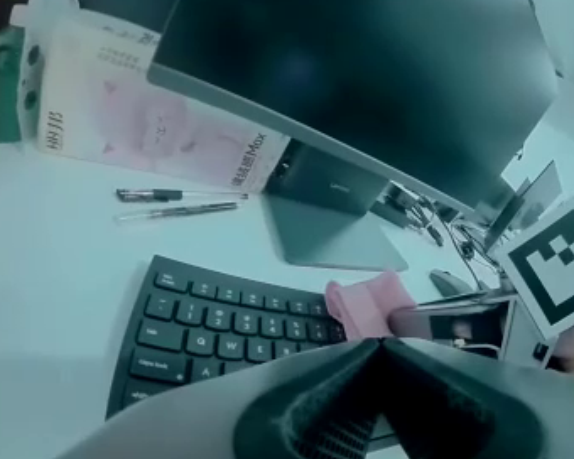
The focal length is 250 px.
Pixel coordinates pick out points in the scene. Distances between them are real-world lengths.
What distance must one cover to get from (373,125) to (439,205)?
0.509 m

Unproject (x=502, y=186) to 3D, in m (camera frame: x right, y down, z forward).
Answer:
(0.906, -0.187, 0.821)

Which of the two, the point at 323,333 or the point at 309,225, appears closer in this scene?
the point at 323,333

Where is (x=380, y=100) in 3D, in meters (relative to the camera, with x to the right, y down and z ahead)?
(0.090, -0.137, 0.234)

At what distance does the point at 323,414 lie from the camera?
72mm

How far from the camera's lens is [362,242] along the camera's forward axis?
0.369 meters

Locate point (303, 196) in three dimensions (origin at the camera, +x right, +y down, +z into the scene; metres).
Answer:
(0.022, -0.048, 0.380)

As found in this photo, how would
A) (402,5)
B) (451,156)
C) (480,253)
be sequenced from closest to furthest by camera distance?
(402,5)
(451,156)
(480,253)

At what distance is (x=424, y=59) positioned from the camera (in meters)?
0.209

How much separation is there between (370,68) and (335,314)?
9.19 inches

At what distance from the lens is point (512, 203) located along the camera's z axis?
75.4 cm

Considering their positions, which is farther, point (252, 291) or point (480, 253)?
point (480, 253)

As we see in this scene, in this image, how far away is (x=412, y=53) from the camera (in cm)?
20.3

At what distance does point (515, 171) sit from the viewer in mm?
2934

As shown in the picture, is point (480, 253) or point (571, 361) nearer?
point (571, 361)

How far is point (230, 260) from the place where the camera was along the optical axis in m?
0.251

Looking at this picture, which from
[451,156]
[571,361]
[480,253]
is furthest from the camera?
[480,253]

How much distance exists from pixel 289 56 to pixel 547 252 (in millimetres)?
240

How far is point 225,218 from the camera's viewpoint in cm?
29.6

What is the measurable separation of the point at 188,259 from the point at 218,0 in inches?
8.10

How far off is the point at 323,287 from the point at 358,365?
0.186 meters

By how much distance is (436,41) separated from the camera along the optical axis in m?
0.195

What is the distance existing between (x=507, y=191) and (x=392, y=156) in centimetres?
104.1
